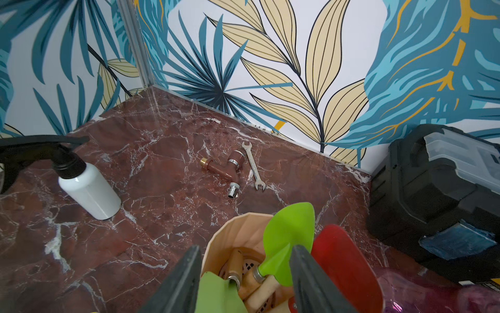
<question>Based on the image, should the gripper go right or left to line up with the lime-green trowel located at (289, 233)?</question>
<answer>Right</answer>
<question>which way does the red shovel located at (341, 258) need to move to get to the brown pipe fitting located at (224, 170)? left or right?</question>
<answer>Left</answer>
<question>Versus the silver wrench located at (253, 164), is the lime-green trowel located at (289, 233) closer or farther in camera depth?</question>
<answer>Closer</answer>
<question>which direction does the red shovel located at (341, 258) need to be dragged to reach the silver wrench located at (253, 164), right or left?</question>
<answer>Left</answer>
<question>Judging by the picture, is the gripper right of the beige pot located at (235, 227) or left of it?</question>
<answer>Right</answer>
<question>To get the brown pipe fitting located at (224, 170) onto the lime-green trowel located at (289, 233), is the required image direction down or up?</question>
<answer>Down</answer>
